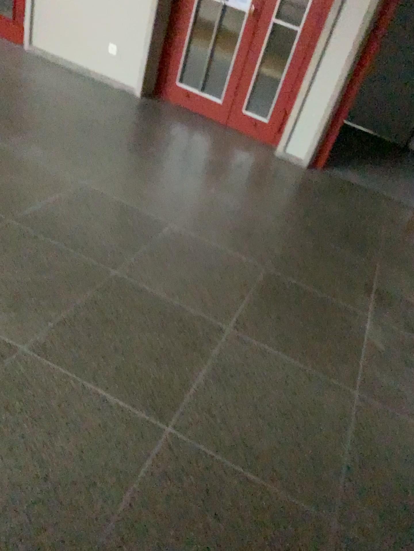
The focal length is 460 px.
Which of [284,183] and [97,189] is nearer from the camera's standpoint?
[97,189]

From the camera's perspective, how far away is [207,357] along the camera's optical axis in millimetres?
2105

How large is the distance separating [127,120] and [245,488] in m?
3.59

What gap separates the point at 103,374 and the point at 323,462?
95 centimetres

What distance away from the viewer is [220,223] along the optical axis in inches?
125

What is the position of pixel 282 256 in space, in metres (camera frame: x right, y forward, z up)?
(0.51, 3.05, 0.09)

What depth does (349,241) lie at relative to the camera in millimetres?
3523

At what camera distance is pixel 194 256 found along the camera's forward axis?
2.77 meters

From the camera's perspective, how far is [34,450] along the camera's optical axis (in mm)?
1541

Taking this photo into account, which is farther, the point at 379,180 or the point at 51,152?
the point at 379,180

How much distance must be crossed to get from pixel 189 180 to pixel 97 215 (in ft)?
3.34

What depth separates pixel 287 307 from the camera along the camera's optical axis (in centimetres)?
259

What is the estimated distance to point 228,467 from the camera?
1.68 metres

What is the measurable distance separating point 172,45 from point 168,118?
814 mm

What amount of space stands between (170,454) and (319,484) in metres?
0.58

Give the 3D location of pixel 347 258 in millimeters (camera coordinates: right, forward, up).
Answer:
(1014, 3281, 82)

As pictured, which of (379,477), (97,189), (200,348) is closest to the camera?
(379,477)

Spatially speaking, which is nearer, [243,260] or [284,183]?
[243,260]

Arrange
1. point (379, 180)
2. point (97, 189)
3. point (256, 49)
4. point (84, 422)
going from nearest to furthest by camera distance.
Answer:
point (84, 422)
point (97, 189)
point (256, 49)
point (379, 180)

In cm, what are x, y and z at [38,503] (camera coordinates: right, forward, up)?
(-52, 141, -73)

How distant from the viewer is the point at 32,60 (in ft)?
16.3

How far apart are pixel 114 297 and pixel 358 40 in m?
3.18

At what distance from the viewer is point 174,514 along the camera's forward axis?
59.0 inches
